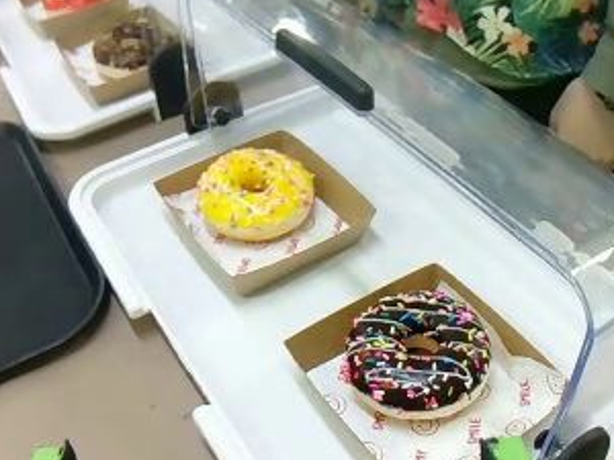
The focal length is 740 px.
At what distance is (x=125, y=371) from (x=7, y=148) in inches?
13.17

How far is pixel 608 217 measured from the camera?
348 mm

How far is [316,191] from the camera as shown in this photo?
2.043ft

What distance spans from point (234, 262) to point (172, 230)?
0.074m

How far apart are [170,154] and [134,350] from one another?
0.206 meters

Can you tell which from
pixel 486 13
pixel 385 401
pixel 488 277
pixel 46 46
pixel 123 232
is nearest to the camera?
pixel 385 401

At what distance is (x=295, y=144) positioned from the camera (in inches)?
25.33

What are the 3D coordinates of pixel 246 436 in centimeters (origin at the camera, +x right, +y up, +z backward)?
(-3.9, -13.2, -46.1)

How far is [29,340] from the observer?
20.98 inches

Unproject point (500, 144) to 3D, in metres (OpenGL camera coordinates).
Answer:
(0.104, 0.046, -0.387)

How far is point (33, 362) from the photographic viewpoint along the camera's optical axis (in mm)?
515

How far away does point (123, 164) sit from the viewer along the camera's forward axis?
25.55 inches

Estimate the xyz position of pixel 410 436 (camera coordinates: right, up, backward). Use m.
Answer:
(0.064, -0.129, -0.448)

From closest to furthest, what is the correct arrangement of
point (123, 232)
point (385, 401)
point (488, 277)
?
1. point (385, 401)
2. point (488, 277)
3. point (123, 232)

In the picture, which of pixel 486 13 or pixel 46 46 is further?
pixel 46 46

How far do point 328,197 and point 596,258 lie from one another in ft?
1.009

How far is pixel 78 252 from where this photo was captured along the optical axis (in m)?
0.597

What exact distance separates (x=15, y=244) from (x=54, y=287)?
7.3 centimetres

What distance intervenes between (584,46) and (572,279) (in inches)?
18.41

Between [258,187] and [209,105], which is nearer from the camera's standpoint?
[258,187]

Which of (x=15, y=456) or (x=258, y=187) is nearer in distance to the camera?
(x=15, y=456)

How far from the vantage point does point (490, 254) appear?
0.567 meters

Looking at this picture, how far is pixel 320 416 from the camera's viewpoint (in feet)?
1.542
